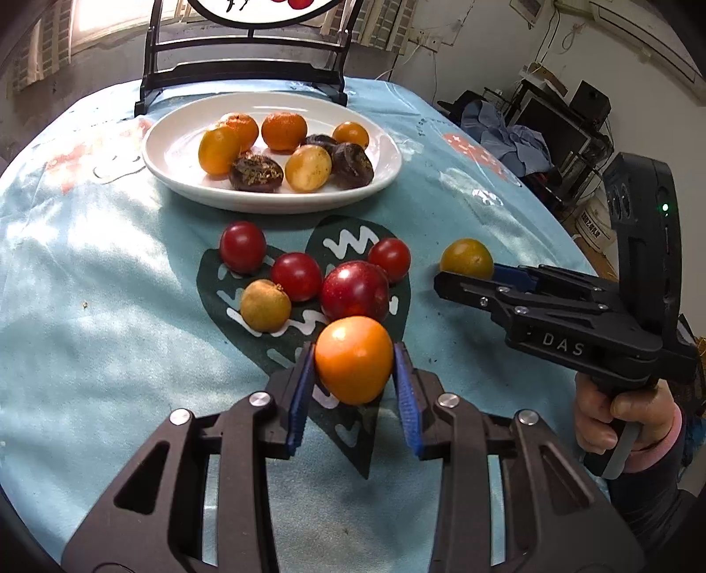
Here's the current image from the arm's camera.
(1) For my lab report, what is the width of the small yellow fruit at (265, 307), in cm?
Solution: Roughly 2.6 cm.
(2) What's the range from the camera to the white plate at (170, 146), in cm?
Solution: Roughly 19.7 cm.
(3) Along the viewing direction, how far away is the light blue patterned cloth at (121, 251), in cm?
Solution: It's 13.4 cm away.
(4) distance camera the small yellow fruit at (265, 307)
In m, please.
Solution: I'd estimate 0.129 m.
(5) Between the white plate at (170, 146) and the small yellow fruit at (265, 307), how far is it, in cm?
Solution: Around 20.9 cm.
